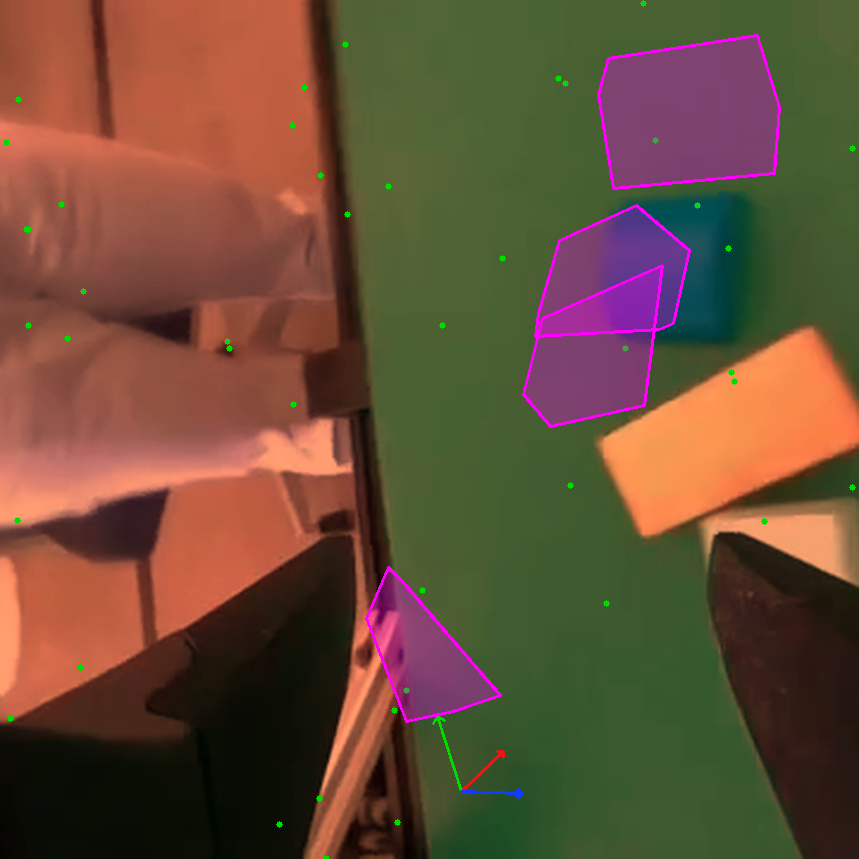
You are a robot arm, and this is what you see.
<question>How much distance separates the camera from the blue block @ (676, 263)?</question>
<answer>19.7 centimetres.</answer>
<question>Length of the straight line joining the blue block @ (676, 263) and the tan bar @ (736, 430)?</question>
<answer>4.5 centimetres.</answer>
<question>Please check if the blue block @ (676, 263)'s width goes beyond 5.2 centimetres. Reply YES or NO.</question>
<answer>NO.</answer>
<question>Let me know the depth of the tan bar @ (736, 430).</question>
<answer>19.7 centimetres.</answer>
